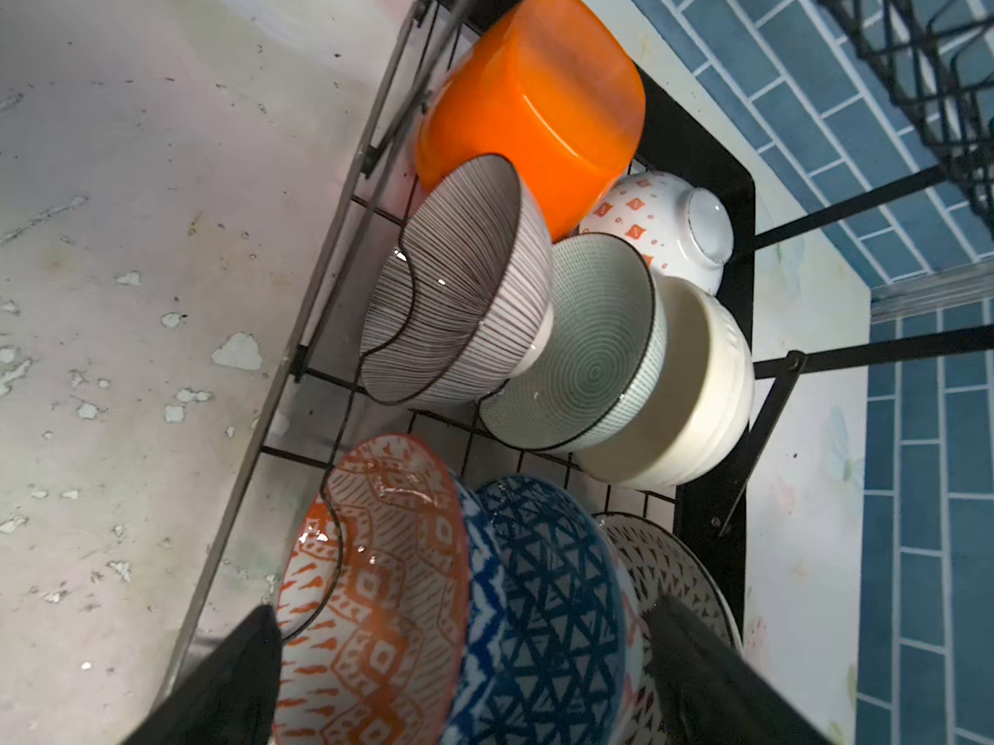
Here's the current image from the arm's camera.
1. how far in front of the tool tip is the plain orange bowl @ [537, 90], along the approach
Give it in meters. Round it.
approximately 0.17 meters
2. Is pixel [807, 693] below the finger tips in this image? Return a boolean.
true
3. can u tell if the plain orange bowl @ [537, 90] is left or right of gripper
right
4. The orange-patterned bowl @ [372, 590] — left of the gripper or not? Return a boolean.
true
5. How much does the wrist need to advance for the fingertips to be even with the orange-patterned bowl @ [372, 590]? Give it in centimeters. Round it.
approximately 7 centimeters
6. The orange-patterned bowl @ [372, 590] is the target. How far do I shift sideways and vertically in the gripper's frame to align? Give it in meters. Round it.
0.04 meters to the left, 0.07 meters down
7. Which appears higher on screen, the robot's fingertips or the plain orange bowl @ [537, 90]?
the plain orange bowl @ [537, 90]
